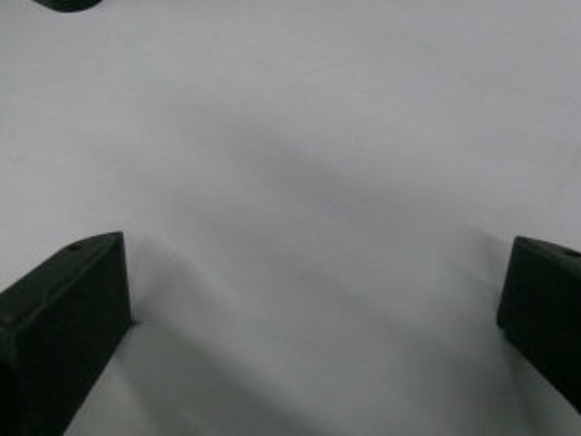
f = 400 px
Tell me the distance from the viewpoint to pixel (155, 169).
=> 11.7 centimetres
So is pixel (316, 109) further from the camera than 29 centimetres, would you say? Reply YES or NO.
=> NO
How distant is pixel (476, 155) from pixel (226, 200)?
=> 7.7 centimetres
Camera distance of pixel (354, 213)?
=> 11.4 centimetres
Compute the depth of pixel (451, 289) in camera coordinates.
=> 10.6 centimetres
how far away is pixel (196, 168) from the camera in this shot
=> 11.7 centimetres
